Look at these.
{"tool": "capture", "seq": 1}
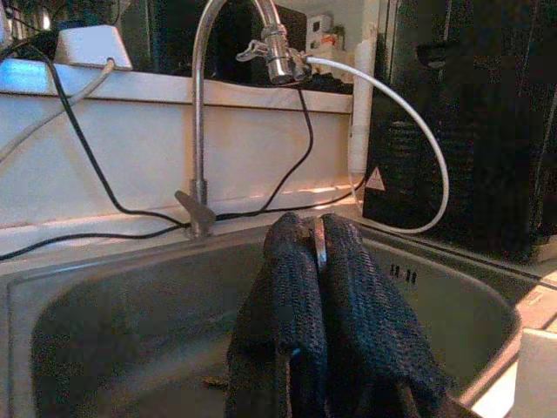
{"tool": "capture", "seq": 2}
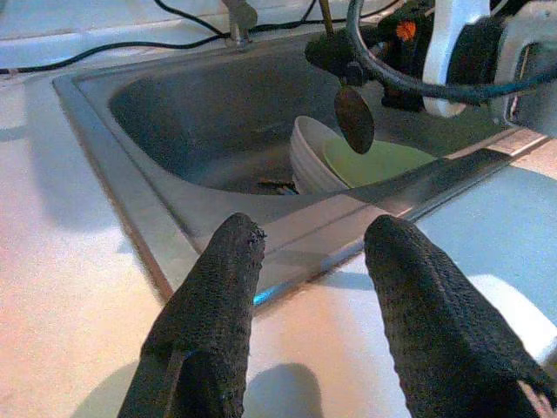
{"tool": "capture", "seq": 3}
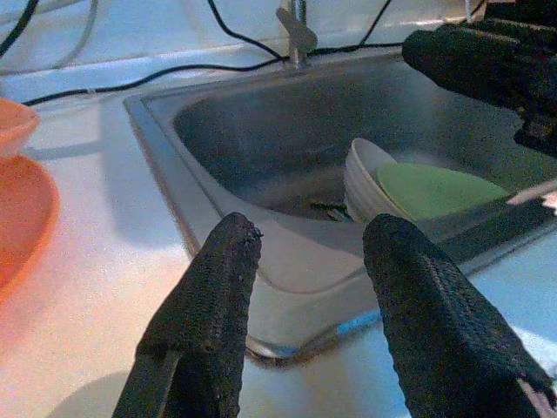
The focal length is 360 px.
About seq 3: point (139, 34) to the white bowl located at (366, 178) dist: 0.371 m.
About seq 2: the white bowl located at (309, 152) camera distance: 0.426 m.
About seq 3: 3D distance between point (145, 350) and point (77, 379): 0.093 m.
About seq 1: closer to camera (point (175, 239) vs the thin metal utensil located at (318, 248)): The thin metal utensil located at (318, 248).
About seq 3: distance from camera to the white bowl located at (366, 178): 0.423 m.
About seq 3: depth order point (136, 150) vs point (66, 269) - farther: Point (136, 150).
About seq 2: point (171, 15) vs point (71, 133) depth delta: 0.219 m.
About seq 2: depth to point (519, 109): 0.179 m.
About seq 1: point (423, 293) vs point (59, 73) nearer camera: Point (59, 73).
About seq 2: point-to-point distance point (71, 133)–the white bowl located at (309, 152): 0.249 m.
